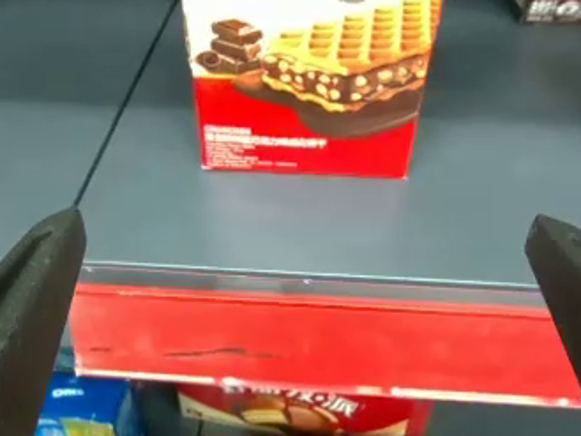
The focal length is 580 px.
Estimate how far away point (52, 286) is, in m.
0.10
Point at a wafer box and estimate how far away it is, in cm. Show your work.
Location: (308, 53)
Endpoints: (189, 54), (433, 54)
Span in pixels = 433 - 189 = 244 px
Physical span ~ 9.6 cm
Distance from the camera = focal length * physical span / span in pixels = 580 * 9.6 / 244 = 22.8 cm
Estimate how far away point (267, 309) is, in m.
0.22
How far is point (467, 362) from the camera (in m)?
0.22
